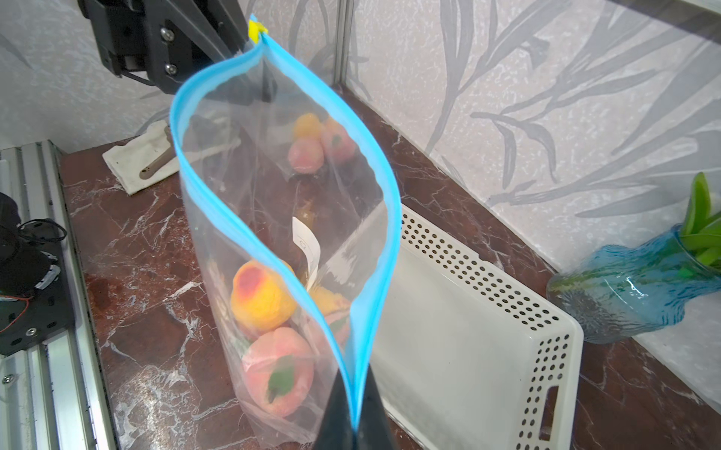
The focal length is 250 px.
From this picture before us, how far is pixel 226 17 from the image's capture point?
7.27 inches

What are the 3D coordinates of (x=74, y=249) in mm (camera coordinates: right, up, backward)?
(-448, -33, -408)

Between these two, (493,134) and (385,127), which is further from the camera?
(385,127)

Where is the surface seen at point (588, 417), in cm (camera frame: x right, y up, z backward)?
(35.2, -26.5, -37.6)

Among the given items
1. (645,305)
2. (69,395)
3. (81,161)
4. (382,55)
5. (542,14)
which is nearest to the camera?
(69,395)

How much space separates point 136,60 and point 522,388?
0.565 meters

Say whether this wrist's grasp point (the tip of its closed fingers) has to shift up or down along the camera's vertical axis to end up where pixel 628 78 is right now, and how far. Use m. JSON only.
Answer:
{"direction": "up", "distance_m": 0.254}

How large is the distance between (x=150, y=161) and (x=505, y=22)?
2.385ft

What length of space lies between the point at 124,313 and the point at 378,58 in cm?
76.1

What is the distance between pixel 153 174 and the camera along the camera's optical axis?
1.654 ft

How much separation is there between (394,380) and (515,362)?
0.201 m

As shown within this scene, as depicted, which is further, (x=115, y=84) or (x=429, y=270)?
(x=115, y=84)

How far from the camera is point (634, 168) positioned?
40.2cm

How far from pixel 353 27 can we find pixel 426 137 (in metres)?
0.364

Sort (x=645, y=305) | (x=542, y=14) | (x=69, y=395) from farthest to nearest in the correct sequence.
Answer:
(x=542, y=14)
(x=645, y=305)
(x=69, y=395)

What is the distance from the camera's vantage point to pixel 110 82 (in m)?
0.523

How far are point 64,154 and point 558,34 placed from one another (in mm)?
977

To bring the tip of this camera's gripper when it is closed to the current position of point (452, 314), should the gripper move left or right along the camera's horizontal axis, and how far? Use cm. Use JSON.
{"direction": "right", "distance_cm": 16.9}

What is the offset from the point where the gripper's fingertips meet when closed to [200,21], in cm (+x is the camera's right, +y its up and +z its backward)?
(-9.9, 17.5, -6.9)

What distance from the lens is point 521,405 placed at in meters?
0.359

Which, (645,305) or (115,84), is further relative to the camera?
(115,84)

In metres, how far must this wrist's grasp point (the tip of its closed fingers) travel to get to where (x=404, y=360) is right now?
0.327

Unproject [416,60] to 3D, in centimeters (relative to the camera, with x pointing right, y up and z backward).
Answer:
(15.7, 38.0, -61.6)

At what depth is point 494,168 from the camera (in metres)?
0.573

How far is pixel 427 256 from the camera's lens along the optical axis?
0.470m

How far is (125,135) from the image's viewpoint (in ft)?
1.962

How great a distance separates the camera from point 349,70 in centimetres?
80.6
